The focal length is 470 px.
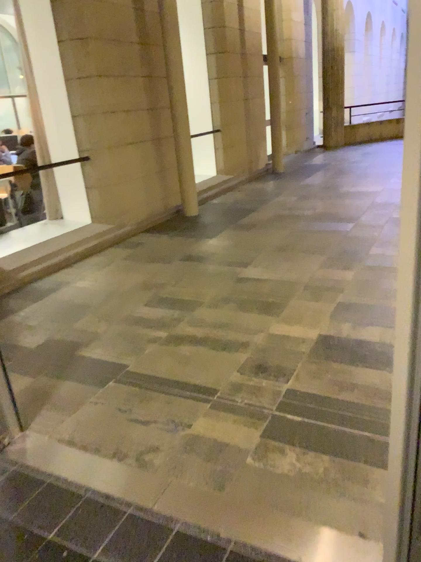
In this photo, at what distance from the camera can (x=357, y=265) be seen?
3867 millimetres

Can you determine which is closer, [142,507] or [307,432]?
[142,507]

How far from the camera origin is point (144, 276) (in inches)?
161

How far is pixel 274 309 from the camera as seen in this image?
3.22m

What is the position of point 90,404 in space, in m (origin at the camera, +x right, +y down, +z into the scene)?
(-0.60, 0.65, 2.36)

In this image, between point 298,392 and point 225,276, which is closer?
point 298,392

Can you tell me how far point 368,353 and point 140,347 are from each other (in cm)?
133

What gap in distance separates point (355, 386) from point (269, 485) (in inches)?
30.3

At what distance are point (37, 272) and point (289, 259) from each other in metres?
2.39

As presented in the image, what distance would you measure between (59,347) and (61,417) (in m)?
0.79

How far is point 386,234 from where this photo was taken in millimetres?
4480

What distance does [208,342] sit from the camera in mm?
2850

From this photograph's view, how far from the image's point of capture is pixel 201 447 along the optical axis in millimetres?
1989

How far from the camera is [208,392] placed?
2.37m

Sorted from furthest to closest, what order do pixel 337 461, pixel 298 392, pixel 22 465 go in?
pixel 298 392, pixel 22 465, pixel 337 461

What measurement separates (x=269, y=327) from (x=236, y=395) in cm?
75

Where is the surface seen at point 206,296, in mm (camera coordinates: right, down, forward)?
(-26, 162, 3543)

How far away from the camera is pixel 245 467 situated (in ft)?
6.08

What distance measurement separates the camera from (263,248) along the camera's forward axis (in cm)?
455

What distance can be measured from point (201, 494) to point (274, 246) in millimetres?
3105

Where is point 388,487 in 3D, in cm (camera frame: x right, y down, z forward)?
(44, 52, 115)

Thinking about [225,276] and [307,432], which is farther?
[225,276]

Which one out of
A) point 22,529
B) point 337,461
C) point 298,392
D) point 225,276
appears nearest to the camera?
point 22,529
